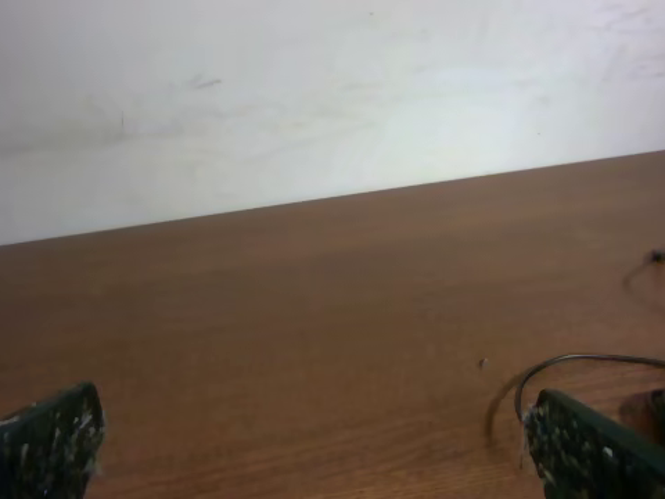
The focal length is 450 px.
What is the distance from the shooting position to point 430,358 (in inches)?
13.64

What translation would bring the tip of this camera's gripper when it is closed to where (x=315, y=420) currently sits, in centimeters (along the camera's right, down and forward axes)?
(-0.9, 8.2, 20.9)

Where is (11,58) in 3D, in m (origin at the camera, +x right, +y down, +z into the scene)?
(-0.362, -0.215, 0.497)

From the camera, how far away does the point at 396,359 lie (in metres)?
0.349

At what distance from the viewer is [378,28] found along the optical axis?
54.3 cm

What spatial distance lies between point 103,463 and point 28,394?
0.110m

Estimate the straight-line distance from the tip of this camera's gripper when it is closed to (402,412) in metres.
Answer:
0.229

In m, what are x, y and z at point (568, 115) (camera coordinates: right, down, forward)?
(0.334, -0.189, 0.637)

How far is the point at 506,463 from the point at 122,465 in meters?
0.239

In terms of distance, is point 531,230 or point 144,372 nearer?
point 144,372

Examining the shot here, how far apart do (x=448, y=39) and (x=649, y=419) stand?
0.465m

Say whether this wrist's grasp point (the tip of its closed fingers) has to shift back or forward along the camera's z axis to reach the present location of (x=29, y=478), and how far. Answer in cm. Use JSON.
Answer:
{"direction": "back", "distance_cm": 2.4}

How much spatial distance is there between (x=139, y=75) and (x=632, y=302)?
1.850 ft

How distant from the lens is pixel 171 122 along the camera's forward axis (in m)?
0.557

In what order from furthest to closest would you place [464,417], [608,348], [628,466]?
[608,348] > [464,417] > [628,466]

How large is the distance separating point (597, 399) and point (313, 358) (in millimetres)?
201

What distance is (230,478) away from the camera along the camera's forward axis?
0.271m

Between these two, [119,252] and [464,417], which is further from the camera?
[119,252]

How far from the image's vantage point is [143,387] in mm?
343

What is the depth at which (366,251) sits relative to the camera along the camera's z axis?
49.6 cm

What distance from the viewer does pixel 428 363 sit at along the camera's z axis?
13.47 inches

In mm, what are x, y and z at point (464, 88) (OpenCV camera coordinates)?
(174, -213, 594)

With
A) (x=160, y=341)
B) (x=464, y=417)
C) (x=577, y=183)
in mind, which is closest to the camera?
(x=464, y=417)

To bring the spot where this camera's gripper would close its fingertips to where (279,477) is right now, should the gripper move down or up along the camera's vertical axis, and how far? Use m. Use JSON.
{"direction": "down", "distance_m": 0.104}

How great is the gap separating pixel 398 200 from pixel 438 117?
0.408 ft

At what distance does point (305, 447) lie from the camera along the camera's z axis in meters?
0.287

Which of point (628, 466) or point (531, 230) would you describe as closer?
point (628, 466)
